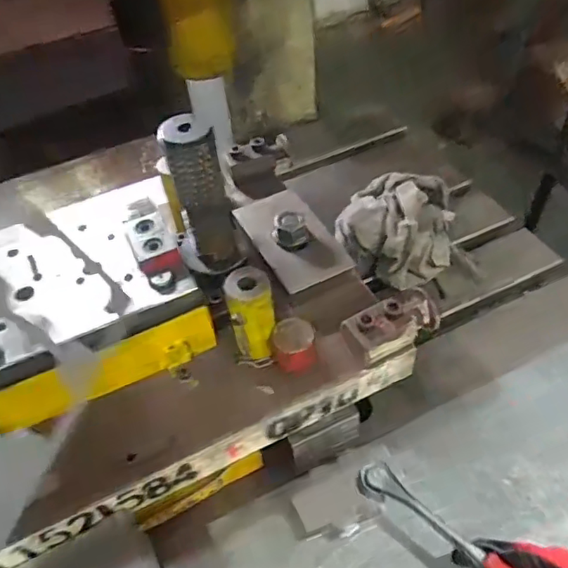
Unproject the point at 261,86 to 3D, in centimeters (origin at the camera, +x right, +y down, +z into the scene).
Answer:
(-3.9, -35.1, 97.9)

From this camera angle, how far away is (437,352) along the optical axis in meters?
0.698

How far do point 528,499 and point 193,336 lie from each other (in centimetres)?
38.0

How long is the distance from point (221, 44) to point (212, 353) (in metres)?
0.324

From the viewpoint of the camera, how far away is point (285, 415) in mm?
517

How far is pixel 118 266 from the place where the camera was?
1.728 ft

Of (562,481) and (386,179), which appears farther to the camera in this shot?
(386,179)

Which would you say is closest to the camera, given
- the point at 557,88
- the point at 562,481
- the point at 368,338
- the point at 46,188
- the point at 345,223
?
the point at 368,338

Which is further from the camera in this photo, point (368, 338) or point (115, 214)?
point (115, 214)

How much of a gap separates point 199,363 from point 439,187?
0.502 meters

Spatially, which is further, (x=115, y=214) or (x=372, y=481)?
(x=115, y=214)

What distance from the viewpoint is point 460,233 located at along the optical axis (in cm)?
90.4

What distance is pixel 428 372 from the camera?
2.268 feet

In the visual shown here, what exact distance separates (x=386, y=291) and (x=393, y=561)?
0.348m

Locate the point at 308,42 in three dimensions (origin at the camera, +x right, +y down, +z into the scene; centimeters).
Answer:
(4.4, -42.2, 96.5)

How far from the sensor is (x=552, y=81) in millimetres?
2388

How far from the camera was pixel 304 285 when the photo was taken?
0.577m

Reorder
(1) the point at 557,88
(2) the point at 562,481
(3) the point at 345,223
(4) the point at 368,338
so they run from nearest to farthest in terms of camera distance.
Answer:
(4) the point at 368,338
(2) the point at 562,481
(3) the point at 345,223
(1) the point at 557,88

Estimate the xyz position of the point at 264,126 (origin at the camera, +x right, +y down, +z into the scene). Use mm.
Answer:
(-36, -293, 1024)

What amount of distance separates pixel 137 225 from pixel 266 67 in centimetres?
53.4

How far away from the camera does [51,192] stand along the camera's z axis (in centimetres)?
127.5

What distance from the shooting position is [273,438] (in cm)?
53.2

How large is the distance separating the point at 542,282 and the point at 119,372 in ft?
1.954
